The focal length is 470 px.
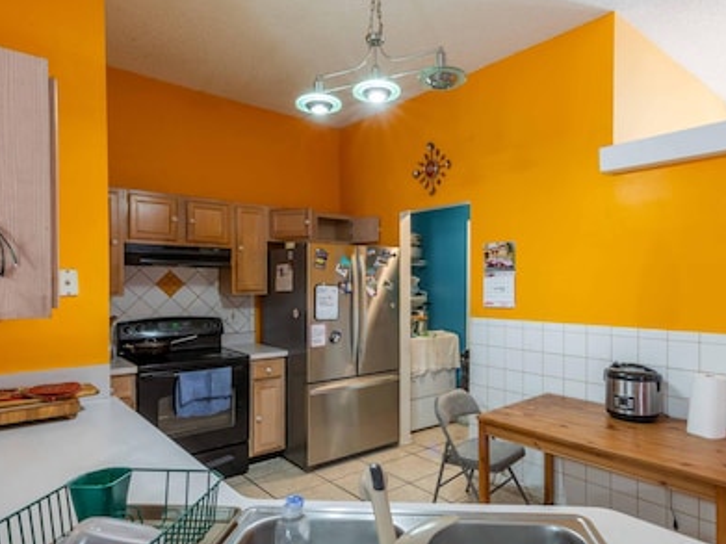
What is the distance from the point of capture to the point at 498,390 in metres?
3.04

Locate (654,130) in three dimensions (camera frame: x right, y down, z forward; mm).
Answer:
(1826, -876, 2785)

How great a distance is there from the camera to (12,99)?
1519 millimetres

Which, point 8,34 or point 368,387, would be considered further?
point 368,387

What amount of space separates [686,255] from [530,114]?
50.4 inches

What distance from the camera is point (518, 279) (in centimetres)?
297

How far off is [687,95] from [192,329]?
383 centimetres

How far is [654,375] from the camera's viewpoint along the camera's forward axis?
215 cm

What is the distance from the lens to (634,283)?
7.91 ft

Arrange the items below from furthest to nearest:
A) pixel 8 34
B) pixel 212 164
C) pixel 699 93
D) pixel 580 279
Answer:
pixel 212 164, pixel 699 93, pixel 580 279, pixel 8 34

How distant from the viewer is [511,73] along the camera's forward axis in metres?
3.05

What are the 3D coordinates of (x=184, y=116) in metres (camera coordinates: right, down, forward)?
(-1.35, -1.20, 3.83)

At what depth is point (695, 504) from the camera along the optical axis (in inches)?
83.5

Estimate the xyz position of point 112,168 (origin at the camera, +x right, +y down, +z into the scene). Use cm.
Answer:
(-173, -72, 351)

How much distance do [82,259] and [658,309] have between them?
9.08 ft

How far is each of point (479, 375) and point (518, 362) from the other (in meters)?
0.34

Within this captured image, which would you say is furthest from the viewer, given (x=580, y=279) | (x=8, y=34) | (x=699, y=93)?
(x=699, y=93)

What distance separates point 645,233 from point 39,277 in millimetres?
2635

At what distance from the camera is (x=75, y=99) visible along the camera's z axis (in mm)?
2150

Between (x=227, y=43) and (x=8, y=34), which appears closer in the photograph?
(x=8, y=34)

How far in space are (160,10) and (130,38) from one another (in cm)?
46

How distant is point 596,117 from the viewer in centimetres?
255

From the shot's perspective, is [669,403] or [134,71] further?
[134,71]
